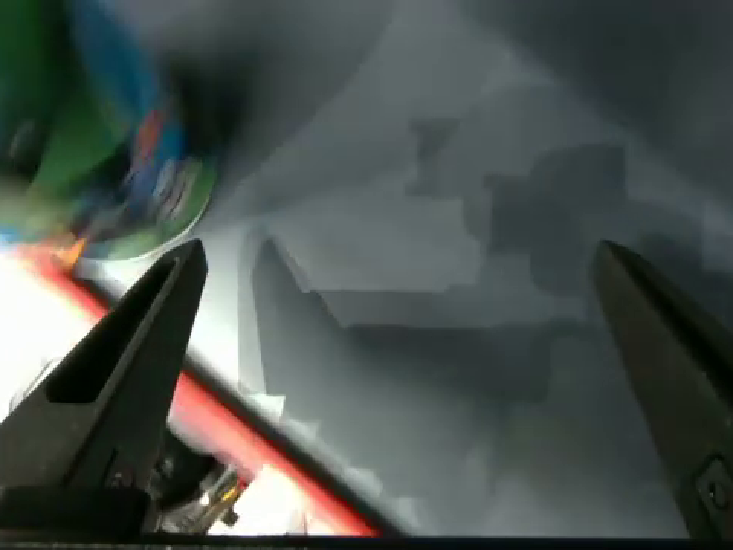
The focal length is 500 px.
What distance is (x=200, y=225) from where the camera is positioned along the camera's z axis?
0.510 ft

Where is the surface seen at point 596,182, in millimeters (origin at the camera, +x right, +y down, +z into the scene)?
(71, -29, 157)

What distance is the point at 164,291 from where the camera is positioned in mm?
102

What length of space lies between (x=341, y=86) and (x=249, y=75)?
0.03 metres

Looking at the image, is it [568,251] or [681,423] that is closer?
[681,423]

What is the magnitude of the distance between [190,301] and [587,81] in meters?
0.14

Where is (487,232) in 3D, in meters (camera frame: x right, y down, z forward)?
(0.037, -0.013, 0.156)

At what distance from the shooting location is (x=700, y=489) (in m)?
0.09

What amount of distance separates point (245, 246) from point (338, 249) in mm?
29

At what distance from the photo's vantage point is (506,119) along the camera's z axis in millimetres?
158

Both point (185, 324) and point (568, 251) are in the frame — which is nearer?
point (185, 324)

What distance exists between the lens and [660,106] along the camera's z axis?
0.16 metres

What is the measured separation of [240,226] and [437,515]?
0.10 meters

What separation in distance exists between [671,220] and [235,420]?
0.15m

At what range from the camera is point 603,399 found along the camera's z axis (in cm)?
15.3

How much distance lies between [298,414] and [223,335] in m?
0.03

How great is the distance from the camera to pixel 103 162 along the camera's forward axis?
106 mm

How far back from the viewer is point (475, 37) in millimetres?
160

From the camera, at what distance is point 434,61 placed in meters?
0.16

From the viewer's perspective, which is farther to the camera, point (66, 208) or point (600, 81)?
point (600, 81)

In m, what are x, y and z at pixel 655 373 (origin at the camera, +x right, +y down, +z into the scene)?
(0.057, 0.020, 0.101)
